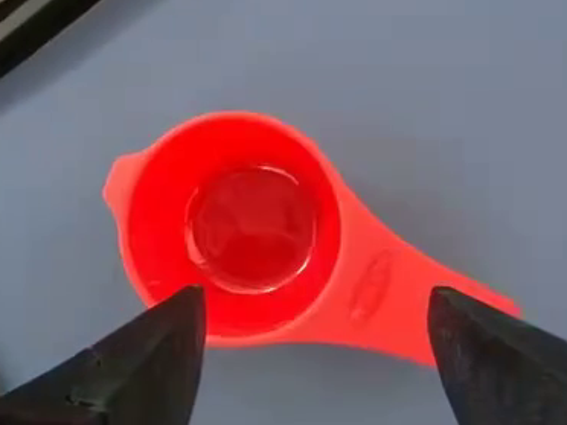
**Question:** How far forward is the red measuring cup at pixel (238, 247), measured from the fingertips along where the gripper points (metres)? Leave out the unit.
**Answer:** 0.078

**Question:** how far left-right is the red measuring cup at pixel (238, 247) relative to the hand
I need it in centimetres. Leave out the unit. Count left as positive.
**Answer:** 2.4

